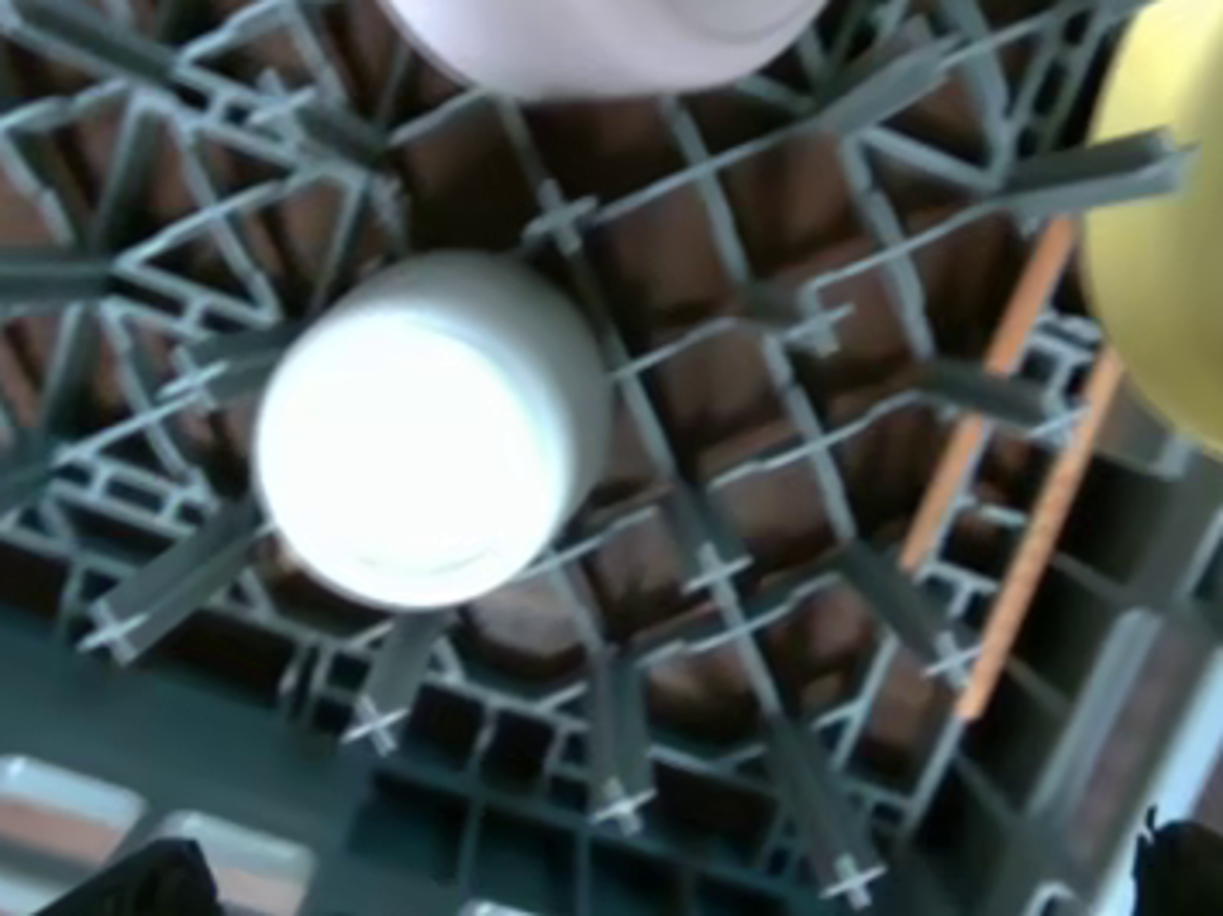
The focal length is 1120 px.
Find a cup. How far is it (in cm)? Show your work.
Pixel: (425, 425)
Edge pixels: (321, 320), (550, 548)
Span in pixels = √((550 − 321)² + (548 − 320)²) = 323 px
Physical span ≈ 5.6 cm
Depth = focal length × physical span ÷ span in pixels = 1120 × 5.6 ÷ 323 = 19.4 cm
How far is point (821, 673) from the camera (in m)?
0.325
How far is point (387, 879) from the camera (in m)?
0.260
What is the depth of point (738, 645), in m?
0.306
